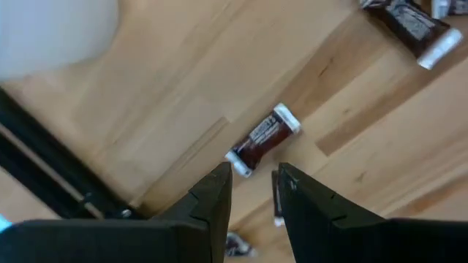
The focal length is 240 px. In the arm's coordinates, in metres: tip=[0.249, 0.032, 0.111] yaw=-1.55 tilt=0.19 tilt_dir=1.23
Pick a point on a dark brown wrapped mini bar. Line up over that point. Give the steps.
Dark brown wrapped mini bar: at (262, 141)
Going straight down, the gripper lands at: (270, 117)
Error right in the picture ≈ -0.006 m
Error up in the picture ≈ -0.024 m
Picture right, in the arm's axes = (cos(yaw), sin(yaw)) = (cos(-1.55), sin(-1.55)) = (0.021, -1.000)
Picture up, in the arm's axes = (-sin(yaw), cos(yaw)) = (1.000, 0.021)
Move = error right × picture right + error up × picture up = -0.006 × (0.021, -1.000) + (-0.024) × (1.000, 0.021) = (-0.024, 0.005) m
Target = tip + move = (0.249, 0.032) + (-0.024, 0.005) = (0.225, 0.037) m
Length of the move = √((-0.024)² + 0.005²) = 0.025 m
Lined up before moving (within 0.02 m)? 0.025 ≥ 0.02, so no
